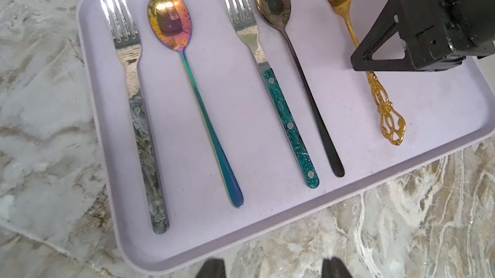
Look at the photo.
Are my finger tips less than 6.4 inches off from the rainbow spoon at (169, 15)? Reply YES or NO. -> NO.
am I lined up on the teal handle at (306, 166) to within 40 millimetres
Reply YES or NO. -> NO.
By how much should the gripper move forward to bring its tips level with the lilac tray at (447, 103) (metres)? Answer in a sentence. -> Along the tool axis, the lilac tray at (447, 103) sits beyond the tool tip by 0.206 metres.
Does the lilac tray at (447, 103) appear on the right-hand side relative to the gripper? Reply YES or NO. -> YES.
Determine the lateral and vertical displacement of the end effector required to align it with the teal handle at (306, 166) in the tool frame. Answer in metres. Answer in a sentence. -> In the tool frame, pointing the fingers straight at the teal handle at (306, 166) calls for a shift of 0.025 metres right and 0.071 metres down.
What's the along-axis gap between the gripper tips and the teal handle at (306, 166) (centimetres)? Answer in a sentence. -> The remaining forward travel before the fingers are even with the teal handle at (306, 166) is 14.4 centimetres.
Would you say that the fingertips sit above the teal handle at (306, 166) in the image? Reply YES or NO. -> NO.
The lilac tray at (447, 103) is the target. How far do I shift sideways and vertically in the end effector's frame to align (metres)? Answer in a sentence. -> The in-plane displacement from the gripper axis to the lilac tray at (447, 103) amounts to 0.177 metres right and 0.042 metres down.
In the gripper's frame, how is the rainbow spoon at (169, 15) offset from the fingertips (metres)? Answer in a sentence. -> The fingertips will meet the rainbow spoon at (169, 15) after a gripper-frame move of 0.106 metres left, 0.040 metres up and 0.220 metres forward.
